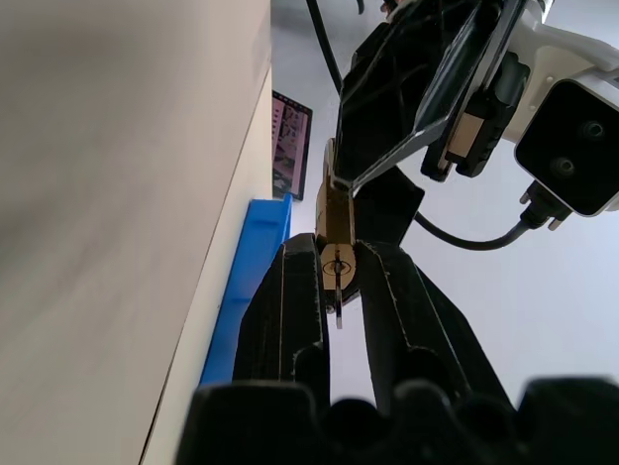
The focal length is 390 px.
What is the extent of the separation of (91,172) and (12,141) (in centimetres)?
4.4

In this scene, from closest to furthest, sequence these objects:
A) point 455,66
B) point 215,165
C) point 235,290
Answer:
point 455,66, point 215,165, point 235,290

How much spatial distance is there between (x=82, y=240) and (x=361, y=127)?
0.139m

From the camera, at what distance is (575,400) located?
53 millimetres

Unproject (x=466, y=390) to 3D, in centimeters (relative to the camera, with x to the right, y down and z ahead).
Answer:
(2.6, 2.6, 6.4)

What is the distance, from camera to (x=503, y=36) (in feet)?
0.413

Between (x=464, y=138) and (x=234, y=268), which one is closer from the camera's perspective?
(x=464, y=138)

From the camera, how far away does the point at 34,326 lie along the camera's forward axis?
151 millimetres

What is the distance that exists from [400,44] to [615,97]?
7.8 cm

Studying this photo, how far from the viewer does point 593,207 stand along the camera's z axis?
0.480 ft

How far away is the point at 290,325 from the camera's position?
0.065 m

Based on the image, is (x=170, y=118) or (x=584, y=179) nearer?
(x=584, y=179)

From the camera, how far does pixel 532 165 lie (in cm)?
15.5

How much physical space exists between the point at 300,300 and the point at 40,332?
0.460 ft

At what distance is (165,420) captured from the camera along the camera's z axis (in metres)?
0.323

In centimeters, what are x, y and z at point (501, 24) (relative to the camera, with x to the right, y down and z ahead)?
(6.1, -6.6, 12.2)

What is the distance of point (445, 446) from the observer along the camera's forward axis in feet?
0.167

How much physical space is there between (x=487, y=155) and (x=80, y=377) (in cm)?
21.0

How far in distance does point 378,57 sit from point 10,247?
0.137m

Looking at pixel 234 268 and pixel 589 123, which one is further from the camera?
pixel 234 268

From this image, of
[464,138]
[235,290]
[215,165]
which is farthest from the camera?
[235,290]

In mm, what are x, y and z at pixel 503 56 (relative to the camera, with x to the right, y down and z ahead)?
(66, -60, 131)

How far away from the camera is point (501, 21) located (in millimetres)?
122
